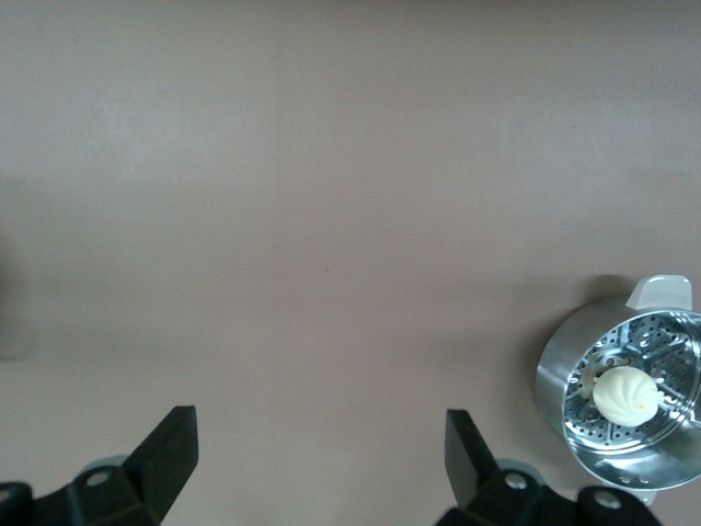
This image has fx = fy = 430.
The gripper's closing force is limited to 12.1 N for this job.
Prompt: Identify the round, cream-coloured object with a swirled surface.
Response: It looks like a small steamed bun.

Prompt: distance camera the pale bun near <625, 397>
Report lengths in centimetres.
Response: 54.4 cm

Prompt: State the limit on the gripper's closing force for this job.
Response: The closing force is limited to 12.1 N.

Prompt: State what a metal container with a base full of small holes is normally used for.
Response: Draining or steaming food

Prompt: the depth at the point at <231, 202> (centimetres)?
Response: 53.9 cm

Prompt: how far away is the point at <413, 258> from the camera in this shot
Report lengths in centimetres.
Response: 55.7 cm

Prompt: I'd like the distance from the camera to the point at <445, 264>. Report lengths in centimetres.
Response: 55.9 cm

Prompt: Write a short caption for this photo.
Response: Pale bun in a perforated metal pot

